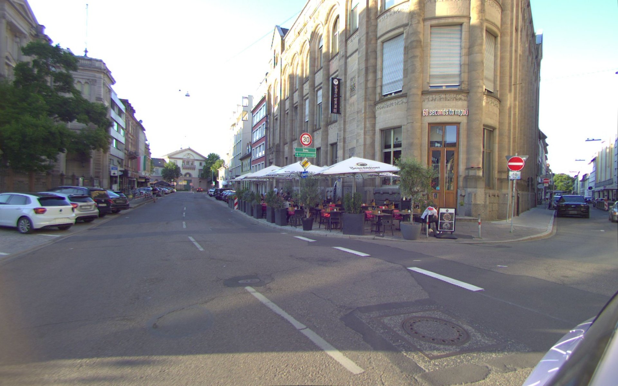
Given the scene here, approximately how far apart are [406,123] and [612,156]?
282ft

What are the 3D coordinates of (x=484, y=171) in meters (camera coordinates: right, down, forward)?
(10.06, -0.96, 17.90)

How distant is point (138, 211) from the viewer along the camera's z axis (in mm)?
22490

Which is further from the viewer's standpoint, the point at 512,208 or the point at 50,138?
the point at 50,138

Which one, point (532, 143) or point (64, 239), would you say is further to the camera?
point (532, 143)

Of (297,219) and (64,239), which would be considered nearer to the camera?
(64,239)

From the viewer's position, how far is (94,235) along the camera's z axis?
11.3m

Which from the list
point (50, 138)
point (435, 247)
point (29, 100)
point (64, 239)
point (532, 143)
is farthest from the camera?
point (532, 143)

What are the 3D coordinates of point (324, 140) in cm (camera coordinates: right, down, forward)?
(175, -413, 2793)

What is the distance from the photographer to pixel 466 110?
17.9 m

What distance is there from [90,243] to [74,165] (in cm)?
4864

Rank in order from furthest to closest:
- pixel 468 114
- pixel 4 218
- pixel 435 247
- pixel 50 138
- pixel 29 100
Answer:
pixel 29 100
pixel 50 138
pixel 468 114
pixel 4 218
pixel 435 247

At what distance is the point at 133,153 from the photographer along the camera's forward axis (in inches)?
2612

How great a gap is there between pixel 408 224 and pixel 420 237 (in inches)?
28.0

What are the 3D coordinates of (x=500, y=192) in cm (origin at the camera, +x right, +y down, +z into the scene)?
(1185, 21, 1932)

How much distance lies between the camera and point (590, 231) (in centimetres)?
1430

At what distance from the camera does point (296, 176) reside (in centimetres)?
1858

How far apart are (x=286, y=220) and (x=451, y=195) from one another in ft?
32.2

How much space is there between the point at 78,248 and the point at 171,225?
5.11 meters

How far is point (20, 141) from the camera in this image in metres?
20.3

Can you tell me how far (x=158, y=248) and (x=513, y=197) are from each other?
67.8ft

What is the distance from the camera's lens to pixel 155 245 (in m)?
9.10

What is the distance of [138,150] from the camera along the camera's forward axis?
74920 mm
